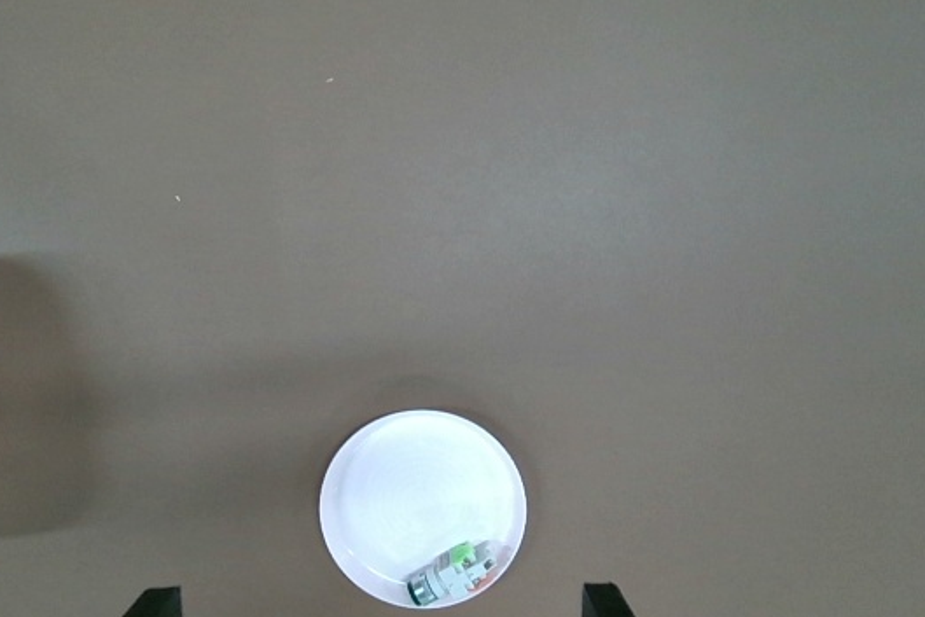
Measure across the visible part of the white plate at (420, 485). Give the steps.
Real size: about 18.4 cm
Opposite edges: (325, 541), (517, 468)
Size in the image = sqrt((517 - 325)^2 + (541 - 468)^2) = 205 px
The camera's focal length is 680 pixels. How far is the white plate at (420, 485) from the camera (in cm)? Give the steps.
Distance from the camera = focal length * real size / size in the image = 680 * 18.4 / 205 = 61.0 cm
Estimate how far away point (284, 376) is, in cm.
60.8
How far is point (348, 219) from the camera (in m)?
0.589
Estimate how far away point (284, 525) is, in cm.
62.5
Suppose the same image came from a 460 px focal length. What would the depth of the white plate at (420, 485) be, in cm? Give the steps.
Distance from the camera = focal length * real size / size in the image = 460 * 18.4 / 205 = 41.3 cm
